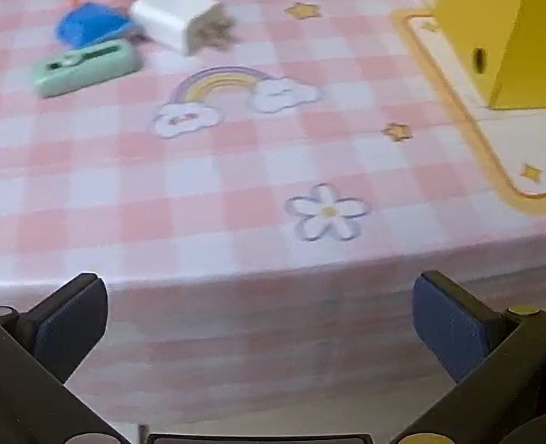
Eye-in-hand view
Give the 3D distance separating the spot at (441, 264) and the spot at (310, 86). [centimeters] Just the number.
14.3
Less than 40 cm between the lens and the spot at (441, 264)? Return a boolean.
true
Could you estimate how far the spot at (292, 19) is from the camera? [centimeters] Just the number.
40.2
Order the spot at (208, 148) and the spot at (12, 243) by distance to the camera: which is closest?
spot at (12, 243)
